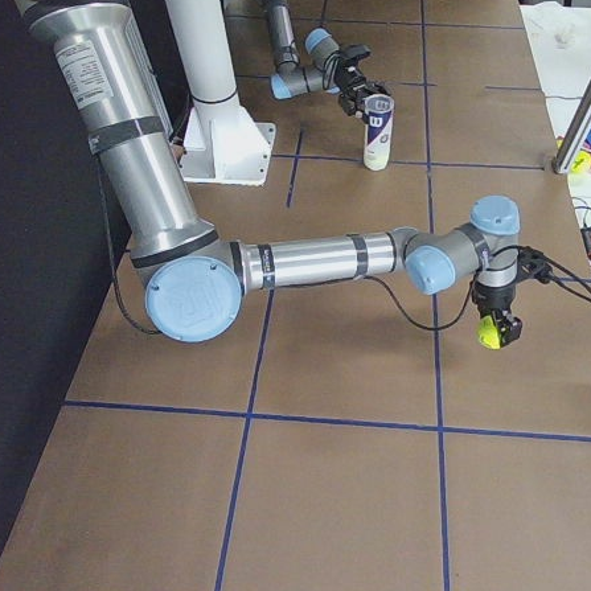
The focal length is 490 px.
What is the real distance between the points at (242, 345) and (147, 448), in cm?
28.4
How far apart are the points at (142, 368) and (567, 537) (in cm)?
92.1
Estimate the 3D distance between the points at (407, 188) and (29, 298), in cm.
97.9
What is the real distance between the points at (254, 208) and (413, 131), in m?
0.578
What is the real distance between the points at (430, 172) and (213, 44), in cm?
68.1
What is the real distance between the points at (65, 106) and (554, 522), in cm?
132.8
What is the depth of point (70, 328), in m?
1.221
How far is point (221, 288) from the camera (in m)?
0.618
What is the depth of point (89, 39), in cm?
54.3
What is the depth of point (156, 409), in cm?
103.2
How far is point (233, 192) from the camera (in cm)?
139.7
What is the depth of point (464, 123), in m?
1.579
